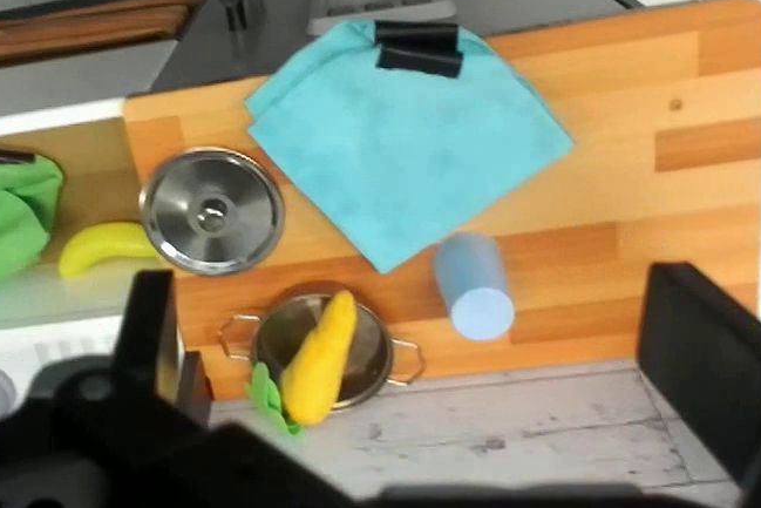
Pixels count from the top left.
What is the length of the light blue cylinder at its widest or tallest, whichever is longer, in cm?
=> around 7.6 cm
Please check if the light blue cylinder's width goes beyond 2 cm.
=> yes
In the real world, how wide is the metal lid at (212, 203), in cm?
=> around 9.9 cm
